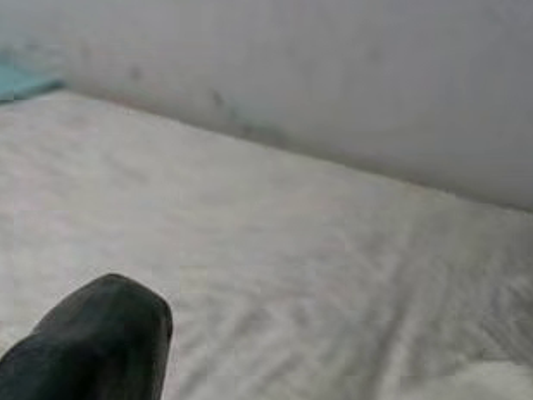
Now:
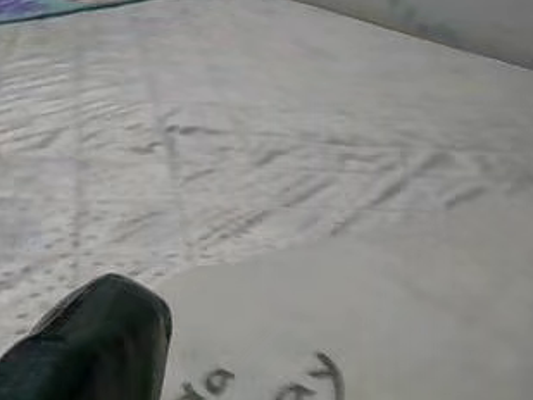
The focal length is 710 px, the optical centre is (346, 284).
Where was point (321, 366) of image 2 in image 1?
out of view
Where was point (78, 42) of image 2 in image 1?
out of view
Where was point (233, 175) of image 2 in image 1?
hidden
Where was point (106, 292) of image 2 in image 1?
on the gripper
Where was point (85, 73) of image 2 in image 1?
out of view
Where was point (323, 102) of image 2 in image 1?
[128, 253]
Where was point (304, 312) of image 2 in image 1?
out of view
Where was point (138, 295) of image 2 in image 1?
on the gripper
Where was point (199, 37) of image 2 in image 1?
out of view
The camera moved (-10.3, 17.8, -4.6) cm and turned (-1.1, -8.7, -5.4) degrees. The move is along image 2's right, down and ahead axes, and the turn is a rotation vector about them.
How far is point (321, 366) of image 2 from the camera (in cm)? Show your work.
Match in image 1: out of view, so can't triangulate
Depth ≈ 30.9 cm
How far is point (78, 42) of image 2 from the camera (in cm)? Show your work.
Match in image 1: out of view, so can't triangulate
Depth ≈ 105.2 cm
